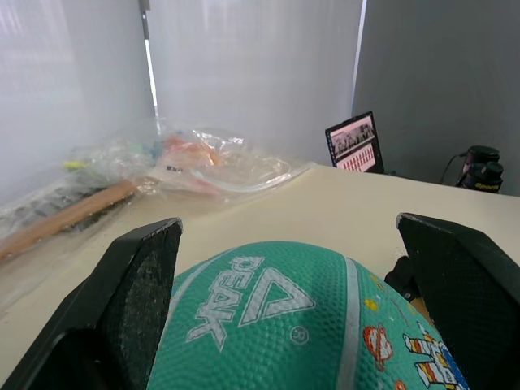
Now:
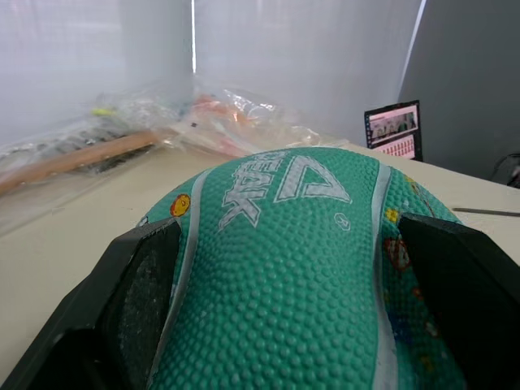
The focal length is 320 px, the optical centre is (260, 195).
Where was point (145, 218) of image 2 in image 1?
hidden
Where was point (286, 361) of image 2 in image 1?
out of view
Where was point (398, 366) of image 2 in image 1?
out of view
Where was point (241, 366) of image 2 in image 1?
out of view
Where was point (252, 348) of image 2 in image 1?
out of view
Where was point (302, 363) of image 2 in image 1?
out of view
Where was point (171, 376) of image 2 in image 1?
out of view
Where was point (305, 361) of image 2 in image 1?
out of view
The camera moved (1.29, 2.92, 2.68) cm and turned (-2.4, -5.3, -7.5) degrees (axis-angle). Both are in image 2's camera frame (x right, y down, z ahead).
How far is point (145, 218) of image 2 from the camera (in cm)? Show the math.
Same point in image 1: hidden, so can't triangulate
Depth by eye ≈ 13.0 cm
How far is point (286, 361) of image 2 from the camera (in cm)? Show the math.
Same point in image 1: out of view, so can't triangulate
Depth by eye ≈ 6.3 cm
